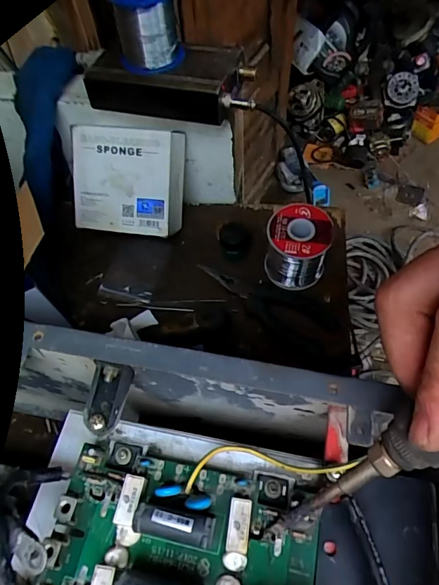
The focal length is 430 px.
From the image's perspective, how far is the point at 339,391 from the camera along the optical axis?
200mm

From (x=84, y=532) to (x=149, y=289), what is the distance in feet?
0.863

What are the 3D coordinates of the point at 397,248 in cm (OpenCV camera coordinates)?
(46.0, -11.4, 111.5)

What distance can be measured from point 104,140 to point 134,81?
5.9 cm

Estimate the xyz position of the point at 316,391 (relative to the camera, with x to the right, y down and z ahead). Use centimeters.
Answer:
(4.5, 4.6, 20.1)

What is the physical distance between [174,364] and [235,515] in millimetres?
74

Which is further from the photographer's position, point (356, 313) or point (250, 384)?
point (356, 313)

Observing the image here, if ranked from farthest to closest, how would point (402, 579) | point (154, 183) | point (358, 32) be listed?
point (358, 32) > point (154, 183) > point (402, 579)

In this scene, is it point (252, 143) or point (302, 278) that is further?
point (252, 143)

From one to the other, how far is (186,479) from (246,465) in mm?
34

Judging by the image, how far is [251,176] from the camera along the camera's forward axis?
108.5cm

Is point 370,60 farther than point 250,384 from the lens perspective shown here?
Yes

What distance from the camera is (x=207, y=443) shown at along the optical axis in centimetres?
23.6

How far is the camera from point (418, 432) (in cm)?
14.7

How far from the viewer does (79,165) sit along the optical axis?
0.408 m

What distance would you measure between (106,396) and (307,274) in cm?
24.5

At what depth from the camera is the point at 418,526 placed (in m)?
0.203

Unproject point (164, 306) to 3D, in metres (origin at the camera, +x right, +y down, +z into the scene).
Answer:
(-0.054, 0.014, 0.426)

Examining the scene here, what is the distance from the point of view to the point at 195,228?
18.66 inches

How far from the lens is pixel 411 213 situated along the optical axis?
46.09 inches

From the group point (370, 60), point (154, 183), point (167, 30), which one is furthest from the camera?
point (370, 60)

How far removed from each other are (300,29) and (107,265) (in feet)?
2.085

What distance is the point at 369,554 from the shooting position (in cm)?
18.3
